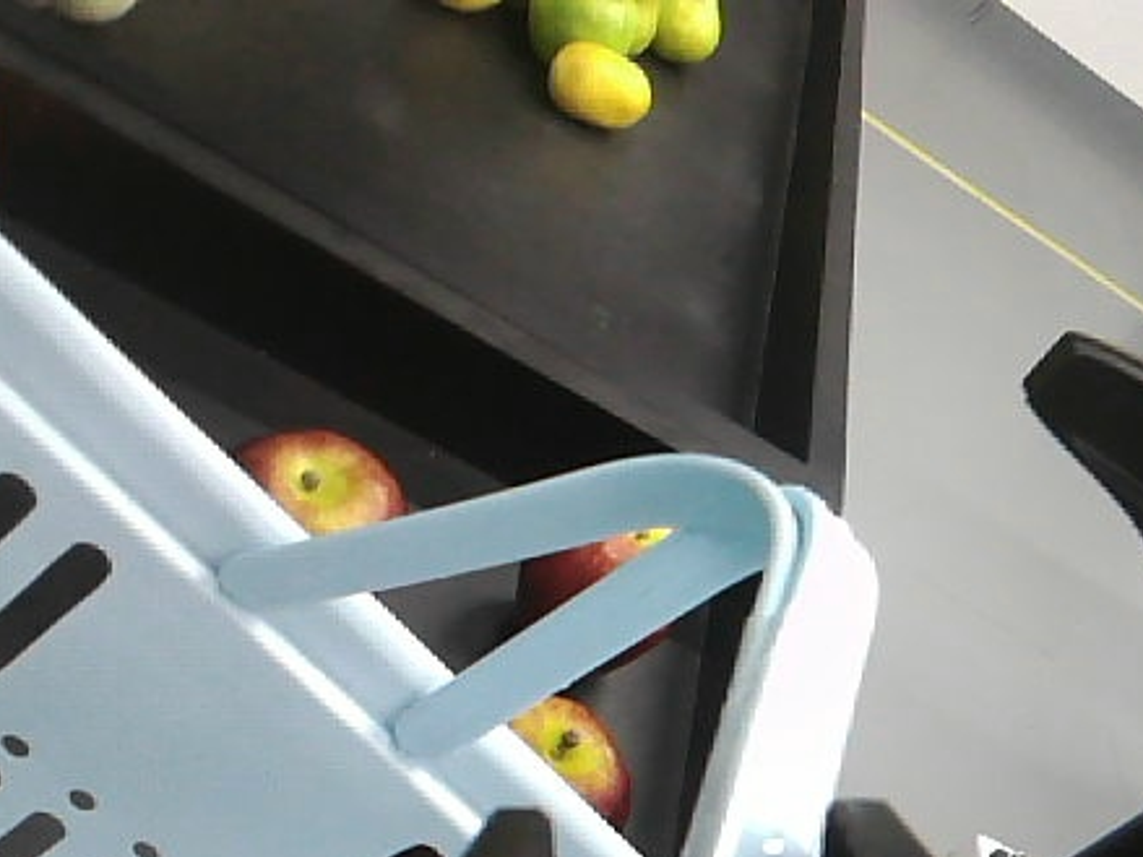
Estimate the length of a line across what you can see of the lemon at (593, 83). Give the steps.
True size ≈ 7.4 cm
Opposite edges: (549, 69), (650, 103)
Size in pixels = √((650 - 549)² + (103 - 69)²) = 107 px
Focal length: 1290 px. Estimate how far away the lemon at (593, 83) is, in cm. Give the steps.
Distance from the camera = focal length × true size / size in pixels = 1290 × 7.4 / 107 = 89.2 cm
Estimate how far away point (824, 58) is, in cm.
119.1
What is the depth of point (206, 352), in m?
0.615
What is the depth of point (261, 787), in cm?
26.2
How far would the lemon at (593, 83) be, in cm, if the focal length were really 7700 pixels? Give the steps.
Distance from the camera = focal length × true size / size in pixels = 7700 × 7.4 / 107 = 532.5 cm
